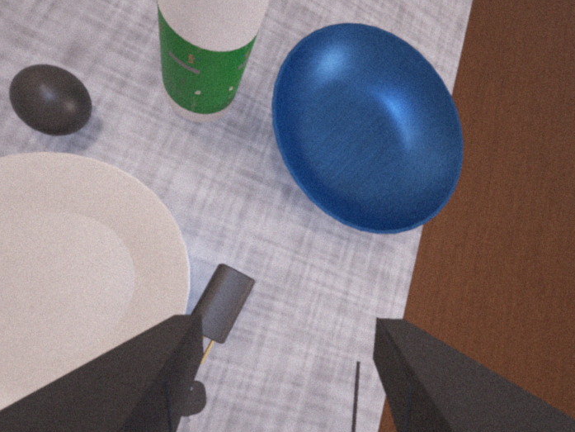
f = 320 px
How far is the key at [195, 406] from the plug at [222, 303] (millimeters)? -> 76 millimeters
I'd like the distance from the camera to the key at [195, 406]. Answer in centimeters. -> 22.2 centimeters
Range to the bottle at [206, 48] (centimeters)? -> 16.8 centimeters
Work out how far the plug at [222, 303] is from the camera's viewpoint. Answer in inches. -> 8.4 inches
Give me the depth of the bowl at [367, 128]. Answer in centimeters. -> 30.1 centimeters
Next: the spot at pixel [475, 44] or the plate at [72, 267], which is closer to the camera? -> the plate at [72, 267]
